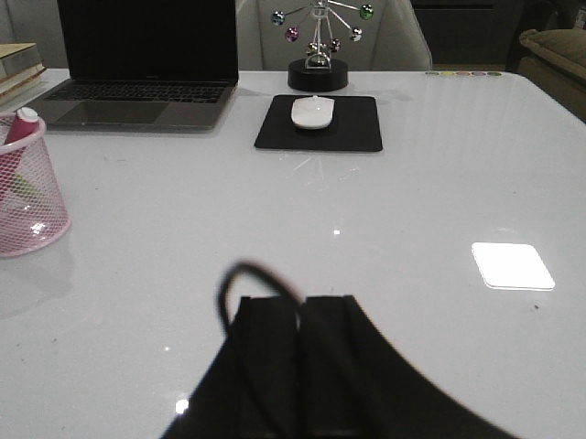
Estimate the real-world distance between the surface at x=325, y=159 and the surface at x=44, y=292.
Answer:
They're about 329 mm apart.
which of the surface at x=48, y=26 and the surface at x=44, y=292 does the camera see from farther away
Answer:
The surface at x=48, y=26 is more distant.
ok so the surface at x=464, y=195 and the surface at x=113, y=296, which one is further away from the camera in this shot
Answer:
The surface at x=464, y=195, by depth.
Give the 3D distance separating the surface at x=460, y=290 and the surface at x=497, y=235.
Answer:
Close to 92 mm.
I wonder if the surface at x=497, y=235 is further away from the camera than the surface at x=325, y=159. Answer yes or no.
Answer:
no
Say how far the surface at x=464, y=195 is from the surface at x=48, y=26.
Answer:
Approximately 1116 mm.
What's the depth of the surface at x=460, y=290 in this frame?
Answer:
Looks like 353 mm.
